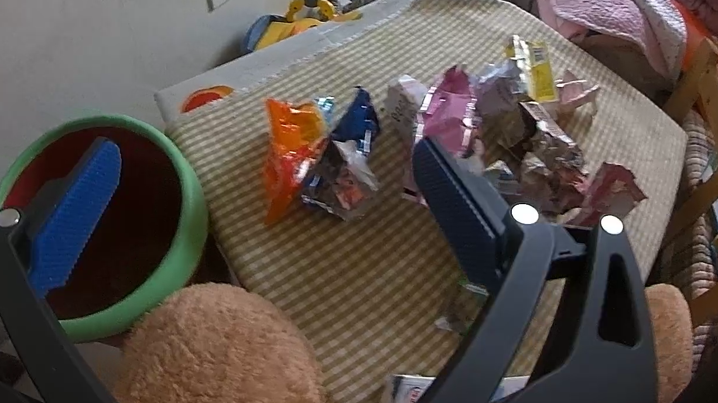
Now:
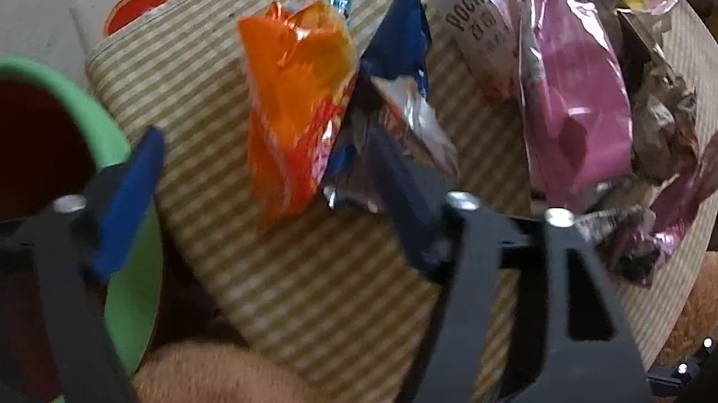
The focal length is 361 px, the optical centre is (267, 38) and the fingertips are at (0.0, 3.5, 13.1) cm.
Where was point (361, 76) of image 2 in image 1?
[330, 140]
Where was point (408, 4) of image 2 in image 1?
[357, 105]
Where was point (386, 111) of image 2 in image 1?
[339, 158]
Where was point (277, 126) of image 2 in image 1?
[276, 159]
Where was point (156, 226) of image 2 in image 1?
[207, 213]
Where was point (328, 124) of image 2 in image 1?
[305, 161]
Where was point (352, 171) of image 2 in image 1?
[319, 189]
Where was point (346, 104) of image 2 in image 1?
[320, 154]
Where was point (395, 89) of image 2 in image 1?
[344, 146]
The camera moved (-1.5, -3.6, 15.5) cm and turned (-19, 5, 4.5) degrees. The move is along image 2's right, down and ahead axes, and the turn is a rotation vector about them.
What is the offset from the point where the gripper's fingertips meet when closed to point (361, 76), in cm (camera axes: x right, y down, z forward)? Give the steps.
Same point in image 1: (330, 140)
Lens distortion: small
With the camera's turn undone = (330, 140) rotated by (19, -5, -4.5) degrees = (299, 14)
Parallax in x = 299 - 361 = -62 px
Pixels from centre = 299 - 267 = 32 px
Depth = (focal length * move right - pixels from centre * move ahead) / parallax = (361 * (-1.5) - 32 * 15.5) / (-62) = (-541.5 - 496) / (-62) = -1037.5 / (-62) = 16.7 cm
Right of the camera = (x - centre x) * depth / focal length = (361 - 267) * 16.7 / 361 = 4.3 cm
Down from the camera = (y - centre y) * depth / focal length = (76 - 38) * 16.7 / 361 = 1.8 cm
Offset = (right, down, depth) - fingertips = (4.3, 1.8, 16.7) - (0.0, 3.5, 13.1) = (4.3, -1.7, 3.6) cm
Between the fingers? no
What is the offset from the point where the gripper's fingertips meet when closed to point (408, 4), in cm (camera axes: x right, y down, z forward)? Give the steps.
Same point in image 1: (357, 105)
Lens distortion: small
With the camera's turn undone = (357, 105) rotated by (19, -5, -4.5) degrees = (324, -22)
Parallax in x = 324 - 408 = -84 px
Pixels from centre = 324 - 267 = 57 px
Depth = (focal length * move right - pixels from centre * move ahead) / parallax = (361 * (-1.5) - 57 * 15.5) / (-84) = (-541.5 - 883.5) / (-84) = -1425 / (-84) = 17.0 cm
Right of the camera ~ 7.0 cm
Down from the camera ~ -1.7 cm
Offset = (right, down, depth) - fingertips = (7.0, -1.7, 17.0) - (0.0, 3.5, 13.1) = (7.0, -5.2, 3.9) cm
Between the fingers? no
